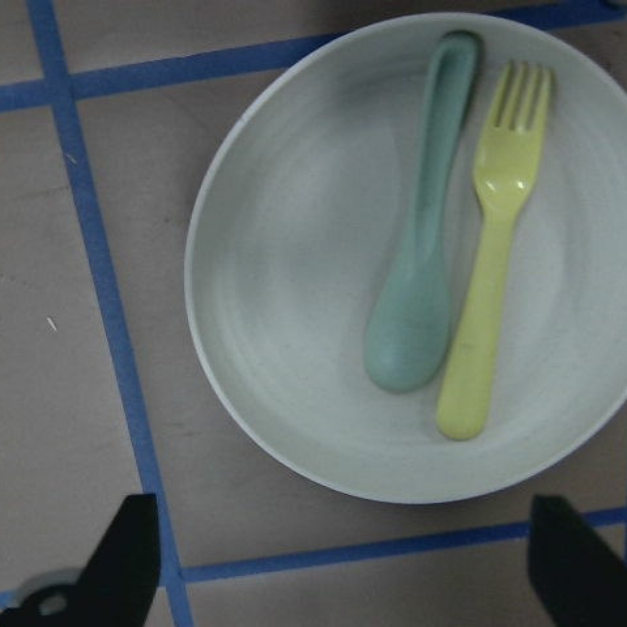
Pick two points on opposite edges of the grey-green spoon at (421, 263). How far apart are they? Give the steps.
Actual span ≈ 15.0 cm
Opposite edges: (396, 391), (467, 33)
Span in the image = √((467 − 396)² + (391 − 33)²) = 365 px
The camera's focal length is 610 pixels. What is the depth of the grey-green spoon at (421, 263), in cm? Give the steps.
Distance from the camera = focal length × actual span ÷ span in the image = 610 × 15.0 ÷ 365 = 25.1 cm
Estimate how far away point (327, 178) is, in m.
0.263
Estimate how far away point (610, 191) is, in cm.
24.7
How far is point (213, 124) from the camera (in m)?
0.257
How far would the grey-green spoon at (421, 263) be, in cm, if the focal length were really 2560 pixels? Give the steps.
Distance from the camera = focal length × actual span ÷ span in the image = 2560 × 15.0 ÷ 365 = 105.2 cm
